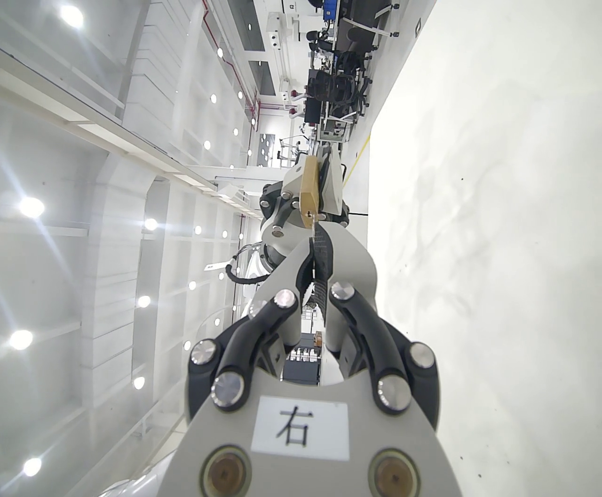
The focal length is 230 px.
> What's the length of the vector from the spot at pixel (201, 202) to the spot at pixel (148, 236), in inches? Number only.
58.0
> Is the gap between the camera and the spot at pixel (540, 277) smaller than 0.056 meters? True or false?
false
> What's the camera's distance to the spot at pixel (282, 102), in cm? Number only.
563.8
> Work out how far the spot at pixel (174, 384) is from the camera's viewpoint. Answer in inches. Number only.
164.6
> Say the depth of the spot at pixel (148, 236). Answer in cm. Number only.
359.0
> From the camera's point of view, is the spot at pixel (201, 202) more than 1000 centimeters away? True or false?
false
